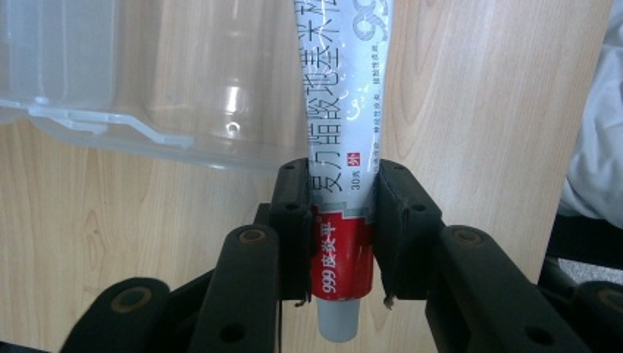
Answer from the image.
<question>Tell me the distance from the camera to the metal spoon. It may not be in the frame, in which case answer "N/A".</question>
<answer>N/A</answer>
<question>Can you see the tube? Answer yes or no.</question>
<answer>Yes</answer>
